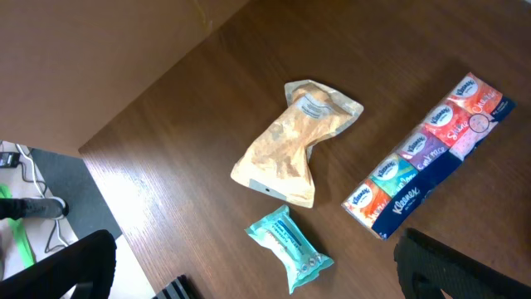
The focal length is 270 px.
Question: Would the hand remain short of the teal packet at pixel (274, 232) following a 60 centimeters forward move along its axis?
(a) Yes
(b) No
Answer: b

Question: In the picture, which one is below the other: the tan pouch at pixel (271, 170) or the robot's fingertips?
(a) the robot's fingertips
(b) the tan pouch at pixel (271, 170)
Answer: a

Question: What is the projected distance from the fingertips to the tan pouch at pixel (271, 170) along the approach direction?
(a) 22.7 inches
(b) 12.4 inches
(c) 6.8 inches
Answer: b

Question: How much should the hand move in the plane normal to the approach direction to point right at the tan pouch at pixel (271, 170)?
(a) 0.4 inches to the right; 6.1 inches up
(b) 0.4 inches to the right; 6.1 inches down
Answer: b

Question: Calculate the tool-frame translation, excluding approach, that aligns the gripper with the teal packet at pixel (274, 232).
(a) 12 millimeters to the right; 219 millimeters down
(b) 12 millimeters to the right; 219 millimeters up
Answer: a

